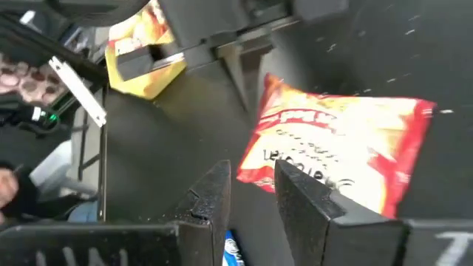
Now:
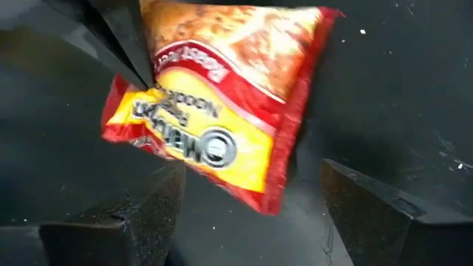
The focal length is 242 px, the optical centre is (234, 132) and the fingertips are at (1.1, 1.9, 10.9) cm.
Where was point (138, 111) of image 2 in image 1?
[266, 158]
